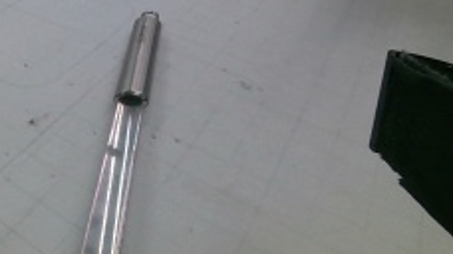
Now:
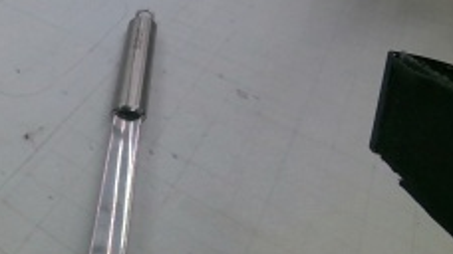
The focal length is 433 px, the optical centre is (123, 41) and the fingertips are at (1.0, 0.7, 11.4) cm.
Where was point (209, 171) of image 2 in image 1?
[211, 154]
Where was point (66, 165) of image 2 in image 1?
[69, 148]
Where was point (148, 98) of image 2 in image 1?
[151, 88]
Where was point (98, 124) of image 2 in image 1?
[102, 111]
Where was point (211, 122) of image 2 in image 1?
[214, 110]
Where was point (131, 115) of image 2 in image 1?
[134, 99]
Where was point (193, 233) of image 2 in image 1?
[194, 209]
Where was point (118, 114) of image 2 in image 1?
[121, 100]
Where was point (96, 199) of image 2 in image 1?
[97, 178]
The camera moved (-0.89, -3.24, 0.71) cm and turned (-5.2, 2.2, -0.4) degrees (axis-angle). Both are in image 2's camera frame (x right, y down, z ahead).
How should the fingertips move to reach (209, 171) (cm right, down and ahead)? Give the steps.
Same point in image 1: (211, 154)
Lens distortion: small
Without the rotation = (211, 154) rotated by (5.2, -2.2, 0.4) degrees = (192, 113)
Disparity in y = 113 - 171 = -58 px
Pixels from centre = 113 - 41 = 72 px
Depth = (focal length * move down - pixels from centre * move ahead) / disparity = (433 * (-3.24) - 72 * 0.71) / (-58) = (-1402.92 - 51.12) / (-58) = -1454.04 / (-58) = 25.1 cm
Right of the camera = (x - centre x) * depth / focal length = (209 - 123) * 25.1 / 433 = 5.0 cm
Down from the camera = (y - centre y) * depth / focal length = (171 - 41) * 25.1 / 433 = 7.5 cm
Offset = (right, down, depth) - fingertips = (5.0, 7.5, 25.1) - (1.0, 0.7, 11.4) = (4.0, 6.8, 13.7) cm
Between the fingers? no
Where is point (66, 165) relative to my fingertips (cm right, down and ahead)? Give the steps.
Same point in image 1: (69, 148)
Lens distortion: small
Without the rotation = (69, 148) rotated by (5.2, -2.2, 0.4) degrees = (53, 107)
Disparity in y = 107 - 165 = -58 px
Pixels from centre = 107 - 41 = 66 px
Depth = (focal length * move down - pixels from centre * move ahead) / disparity = (433 * (-3.24) - 66 * 0.71) / (-58) = (-1402.92 - 46.86) / (-58) = -1449.78 / (-58) = 25.0 cm
Right of the camera = (x - centre x) * depth / focal length = (66 - 123) * 25.0 / 433 = -3.3 cm
Down from the camera = (y - centre y) * depth / focal length = (165 - 41) * 25.0 / 433 = 7.2 cm
Offset = (right, down, depth) - fingertips = (-3.3, 7.2, 25.0) - (1.0, 0.7, 11.4) = (-4.3, 6.5, 13.6) cm
Between the fingers? no
